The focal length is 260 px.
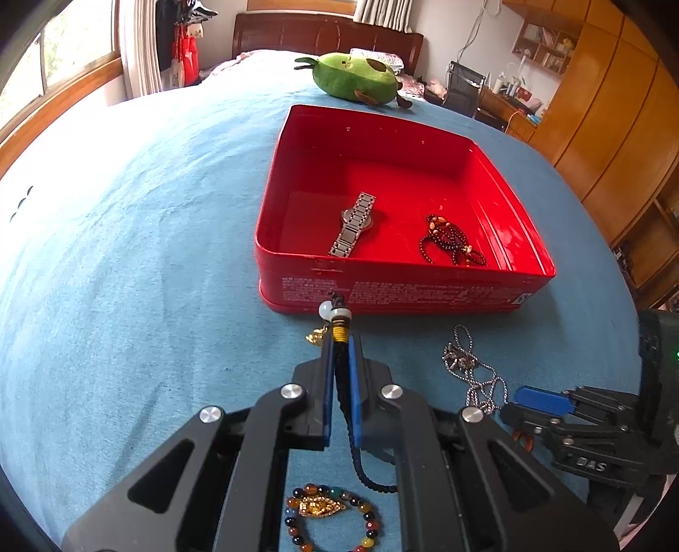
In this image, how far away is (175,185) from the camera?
0.785 feet

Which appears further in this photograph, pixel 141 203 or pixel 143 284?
pixel 141 203

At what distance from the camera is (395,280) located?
158 mm

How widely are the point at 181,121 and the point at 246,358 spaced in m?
0.426

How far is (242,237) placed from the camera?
216mm

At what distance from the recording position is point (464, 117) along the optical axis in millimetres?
562

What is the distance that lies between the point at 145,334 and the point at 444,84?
306.8cm

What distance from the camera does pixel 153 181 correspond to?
240 mm

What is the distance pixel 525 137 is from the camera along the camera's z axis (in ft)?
5.006

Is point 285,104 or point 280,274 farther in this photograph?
point 285,104

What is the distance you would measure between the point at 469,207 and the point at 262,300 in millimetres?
280

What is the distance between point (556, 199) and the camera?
426 millimetres

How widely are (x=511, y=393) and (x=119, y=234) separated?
15.95 inches

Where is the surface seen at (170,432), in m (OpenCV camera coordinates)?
(-0.112, 0.101, 0.123)

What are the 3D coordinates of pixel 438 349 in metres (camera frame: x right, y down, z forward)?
(0.078, 0.056, 0.192)

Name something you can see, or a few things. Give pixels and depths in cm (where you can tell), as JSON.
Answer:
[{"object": "dark red bead string", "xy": [452, 240]}, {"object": "red tin", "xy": [408, 293], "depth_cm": 17.2}, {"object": "blue bedspread", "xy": [140, 255], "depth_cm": 18.6}, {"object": "multicoloured bead bracelet", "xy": [331, 518]}, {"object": "metal watch", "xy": [354, 225], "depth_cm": 23.5}]

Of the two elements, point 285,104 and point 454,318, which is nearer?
point 454,318

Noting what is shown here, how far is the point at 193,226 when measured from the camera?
213 mm
